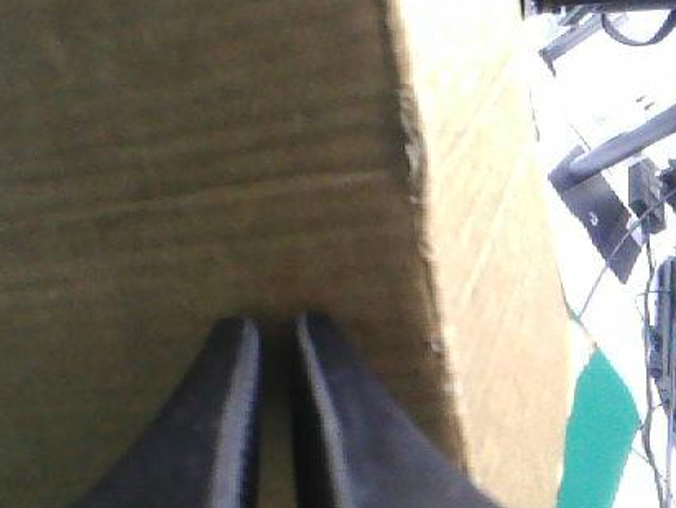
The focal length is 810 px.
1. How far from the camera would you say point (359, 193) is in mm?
109 mm or so.
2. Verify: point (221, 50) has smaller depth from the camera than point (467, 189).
yep
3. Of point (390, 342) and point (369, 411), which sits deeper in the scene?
Point (390, 342), by depth.
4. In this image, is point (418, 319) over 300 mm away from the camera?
nope
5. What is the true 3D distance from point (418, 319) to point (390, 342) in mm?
Straight line: 5 mm.
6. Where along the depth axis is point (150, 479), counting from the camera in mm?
Close to 78 mm.
